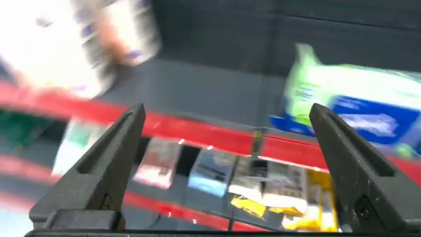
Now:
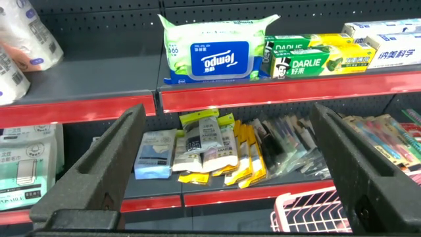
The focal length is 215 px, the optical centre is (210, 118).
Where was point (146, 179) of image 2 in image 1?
[198, 190]
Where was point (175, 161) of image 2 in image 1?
[233, 181]
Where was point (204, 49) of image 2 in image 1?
[351, 105]
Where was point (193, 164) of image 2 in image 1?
[252, 191]
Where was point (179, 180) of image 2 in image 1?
[232, 202]
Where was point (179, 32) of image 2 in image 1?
[325, 76]
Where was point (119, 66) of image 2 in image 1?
[215, 80]
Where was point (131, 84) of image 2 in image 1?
[227, 112]
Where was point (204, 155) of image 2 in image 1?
[267, 185]
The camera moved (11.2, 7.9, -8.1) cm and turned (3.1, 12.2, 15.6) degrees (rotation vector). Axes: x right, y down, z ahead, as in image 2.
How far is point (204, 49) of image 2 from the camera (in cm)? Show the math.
In image 1: (351, 105)
Lens distortion: small
With the camera's turn undone = (351, 105) rotated by (-3.1, -12.2, -15.6) degrees = (287, 90)
Disparity in x = 287 − 204 = 83 px
Pixels from centre = 287 − 210 = 77 px
Depth = (focal length × move right − pixels from centre × move ahead) / disparity = (215 × 11.2 − 77 × (-8.1)) / 83 = (2408 − (-623.7)) / 83 = 3031.7 / 83 = 36.5 cm
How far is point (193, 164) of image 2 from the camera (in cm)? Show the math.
In image 1: (252, 191)
Lens distortion: small
With the camera's turn undone = (252, 191) rotated by (-3.1, -12.2, -15.6) degrees = (226, 194)
Disparity in x = 226 − 193 = 33 px
Pixels from centre = 226 − 210 = 16 px
Depth = (focal length × move right − pixels from centre × move ahead) / disparity = (215 × 11.2 − 16 × (-8.1)) / 33 = (2408 − (-129.6)) / 33 = 2537.6 / 33 = 76.9 cm
